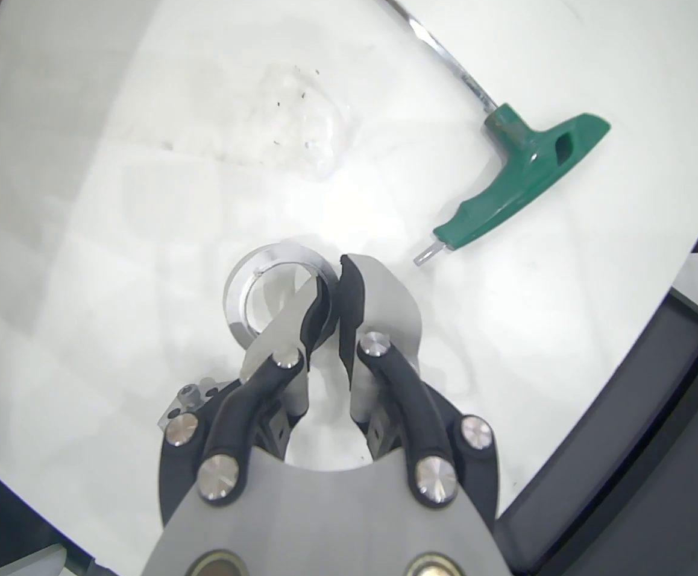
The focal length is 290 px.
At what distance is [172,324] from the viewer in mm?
151

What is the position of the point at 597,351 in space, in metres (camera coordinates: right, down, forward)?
(0.113, 0.029, 0.130)

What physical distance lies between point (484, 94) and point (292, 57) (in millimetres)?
88

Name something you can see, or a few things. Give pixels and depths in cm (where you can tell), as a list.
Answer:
- small metal fitting (190, 395): 13.4 cm
- table (82, 213): 14.8 cm
- clear plastic bag (300, 122)
- hex key (528, 172): 10.9 cm
- metal ring (236, 298)

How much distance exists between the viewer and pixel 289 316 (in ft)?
0.346

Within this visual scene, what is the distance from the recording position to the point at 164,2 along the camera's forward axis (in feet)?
0.417

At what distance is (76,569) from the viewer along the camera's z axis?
0.449 m

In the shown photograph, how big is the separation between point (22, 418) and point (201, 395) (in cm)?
15.8

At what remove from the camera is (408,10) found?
118 mm

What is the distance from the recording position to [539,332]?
0.431ft

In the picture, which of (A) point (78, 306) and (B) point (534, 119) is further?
(A) point (78, 306)

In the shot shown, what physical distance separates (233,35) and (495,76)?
0.123 meters

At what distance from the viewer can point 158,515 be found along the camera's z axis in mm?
170

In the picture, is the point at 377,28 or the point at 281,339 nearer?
the point at 281,339

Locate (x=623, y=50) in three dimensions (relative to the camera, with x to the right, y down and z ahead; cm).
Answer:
(12.0, -10.3, 11.1)

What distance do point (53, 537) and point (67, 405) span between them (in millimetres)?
543

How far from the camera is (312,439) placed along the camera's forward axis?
5.95 inches

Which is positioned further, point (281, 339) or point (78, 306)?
point (78, 306)
